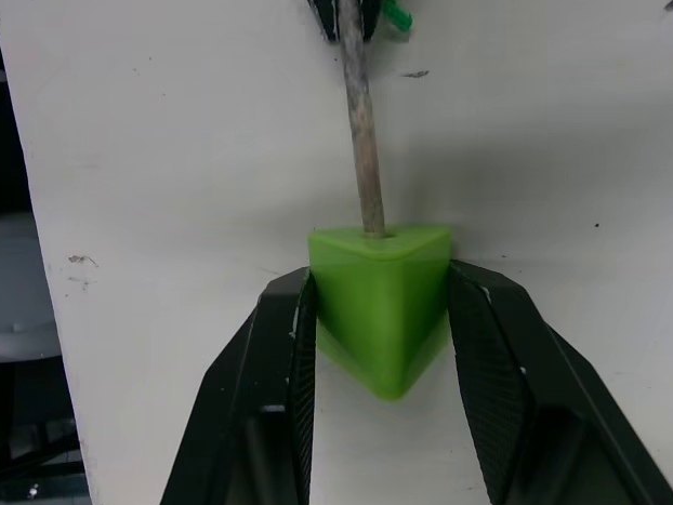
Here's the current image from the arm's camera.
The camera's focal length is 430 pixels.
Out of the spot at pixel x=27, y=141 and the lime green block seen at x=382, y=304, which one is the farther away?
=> the spot at pixel x=27, y=141
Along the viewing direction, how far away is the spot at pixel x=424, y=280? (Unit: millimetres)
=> roughly 85 millimetres
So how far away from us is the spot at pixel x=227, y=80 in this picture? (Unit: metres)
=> roughly 0.101 metres
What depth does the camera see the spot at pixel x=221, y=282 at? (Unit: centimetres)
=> roughly 10.4 centimetres
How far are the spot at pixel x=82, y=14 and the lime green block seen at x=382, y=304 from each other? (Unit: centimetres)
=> roughly 10.3 centimetres
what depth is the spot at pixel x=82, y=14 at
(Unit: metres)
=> roughly 0.104 metres
